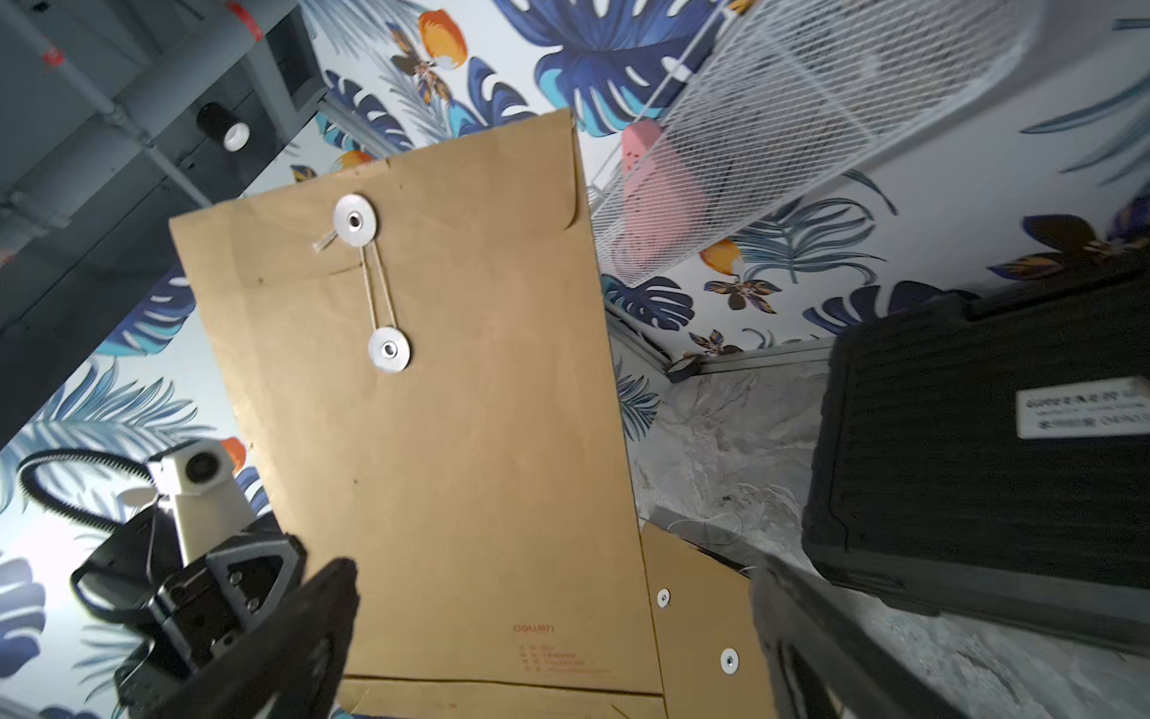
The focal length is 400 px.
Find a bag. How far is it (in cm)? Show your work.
Location: (448, 404)
Opposite edges: (369, 164), (504, 682)
Apparent span = √((504 - 369)² + (682 - 164)²) = 535 px
Physical span ≈ 29.1 cm
Depth = focal length × physical span / apparent span = 400 × 29.1 / 535 = 21.8 cm
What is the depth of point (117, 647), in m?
0.63
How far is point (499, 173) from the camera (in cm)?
17.7
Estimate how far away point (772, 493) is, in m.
0.55
